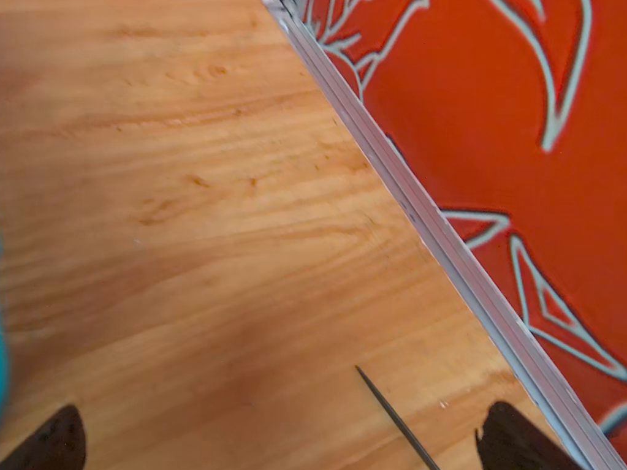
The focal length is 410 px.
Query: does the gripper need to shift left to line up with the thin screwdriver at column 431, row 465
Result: No
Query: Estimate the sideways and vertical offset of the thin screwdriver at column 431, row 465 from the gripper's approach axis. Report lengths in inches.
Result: 3.0 in to the right; 4.9 in down
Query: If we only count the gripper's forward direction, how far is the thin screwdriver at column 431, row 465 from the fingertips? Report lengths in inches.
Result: 2.5 in
